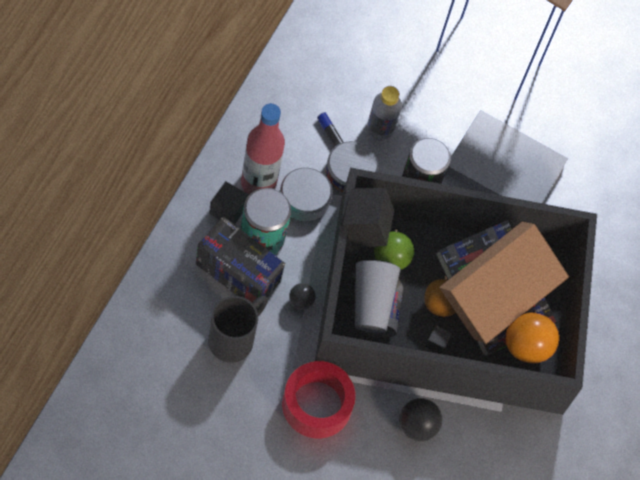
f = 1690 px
Say the depth of the point at (346,284).

around 271 centimeters

the point at (281,0) or the box near (504,282) nearer to camera

the box near (504,282)

Estimate how far the can near (267,218) lies from the box near (504,282) in the physical scene.

around 38 centimeters

Work out how far the can near (267,218) is from the camera's viewpoint.

around 262 centimeters

What's the spatial distance between the point at (346,284) and the ball near (302,296)?

around 9 centimeters

how far away is the point at (114,22) from the point at (283,245)

around 109 centimeters

What's the camera's distance to the point at (283,245)?

around 272 centimeters

What's the distance from my viewpoint to the ball near (302,296)?

around 265 centimeters

